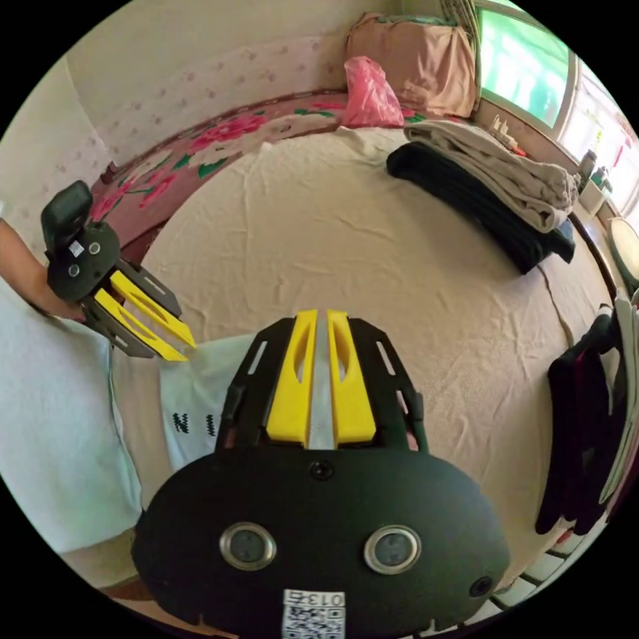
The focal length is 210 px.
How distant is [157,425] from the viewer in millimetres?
224

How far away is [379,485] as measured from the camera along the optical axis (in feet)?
0.135

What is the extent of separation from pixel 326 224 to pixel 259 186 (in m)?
0.207

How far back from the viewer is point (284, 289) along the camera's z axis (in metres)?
0.284

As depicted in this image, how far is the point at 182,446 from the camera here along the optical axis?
0.209 meters

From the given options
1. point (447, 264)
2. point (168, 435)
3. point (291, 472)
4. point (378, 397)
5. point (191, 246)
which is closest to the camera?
point (291, 472)

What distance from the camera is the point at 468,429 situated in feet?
0.655

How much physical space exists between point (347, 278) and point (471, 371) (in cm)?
21.7

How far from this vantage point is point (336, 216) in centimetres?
32.9

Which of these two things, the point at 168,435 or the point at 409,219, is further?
the point at 409,219

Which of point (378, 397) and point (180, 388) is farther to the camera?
point (180, 388)

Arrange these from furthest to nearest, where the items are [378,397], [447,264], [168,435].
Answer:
[447,264], [168,435], [378,397]

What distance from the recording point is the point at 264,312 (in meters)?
0.274

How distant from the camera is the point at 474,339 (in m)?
0.239

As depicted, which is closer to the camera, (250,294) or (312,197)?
(250,294)

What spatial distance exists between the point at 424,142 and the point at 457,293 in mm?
339

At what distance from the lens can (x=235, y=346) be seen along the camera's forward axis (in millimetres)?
257

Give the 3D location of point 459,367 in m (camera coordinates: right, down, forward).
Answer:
(0.183, 0.064, 0.229)

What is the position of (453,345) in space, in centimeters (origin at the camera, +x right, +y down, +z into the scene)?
(18.0, 3.6, 23.9)

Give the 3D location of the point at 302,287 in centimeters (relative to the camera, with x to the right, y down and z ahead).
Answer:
(-2.4, -4.5, 28.3)

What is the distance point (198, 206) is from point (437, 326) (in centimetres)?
54.2

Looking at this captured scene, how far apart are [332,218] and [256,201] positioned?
0.170 m

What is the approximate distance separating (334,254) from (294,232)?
0.269 feet
